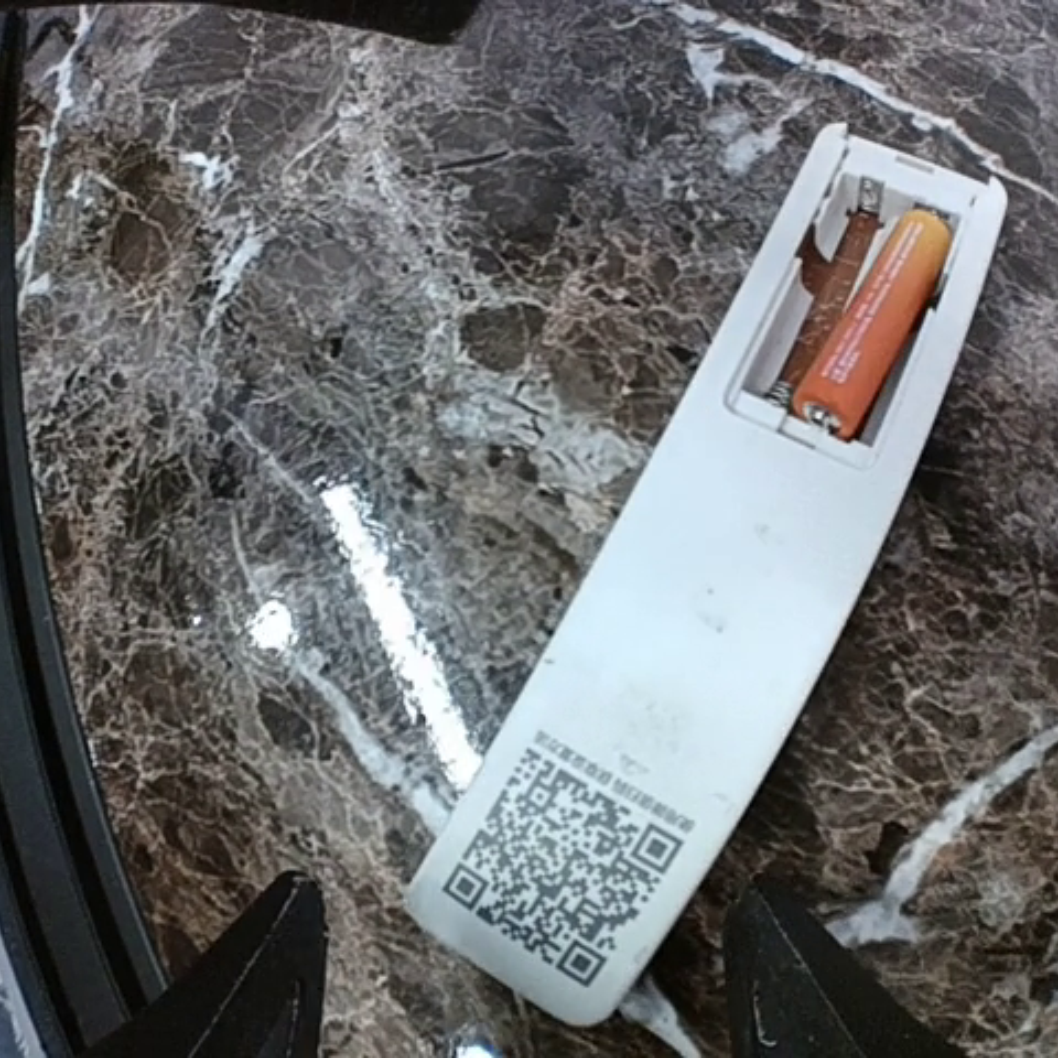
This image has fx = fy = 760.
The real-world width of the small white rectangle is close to 3.4 centimeters.
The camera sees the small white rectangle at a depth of 9.7 centimeters.
